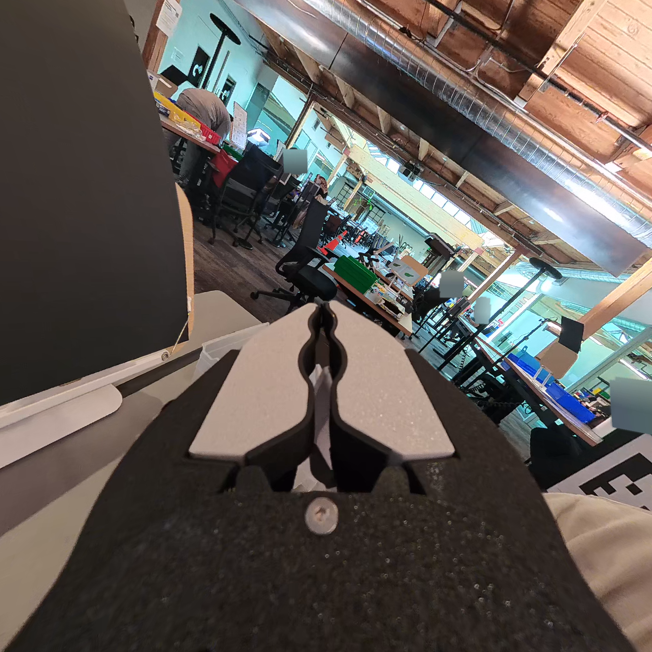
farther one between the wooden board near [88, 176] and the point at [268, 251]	point at [268, 251]
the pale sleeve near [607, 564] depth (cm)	31.4
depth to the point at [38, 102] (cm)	22.6
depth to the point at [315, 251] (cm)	207.2
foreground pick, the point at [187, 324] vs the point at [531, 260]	point at [187, 324]
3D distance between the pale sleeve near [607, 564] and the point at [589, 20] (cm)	339.4
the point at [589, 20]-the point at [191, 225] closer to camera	point at [191, 225]
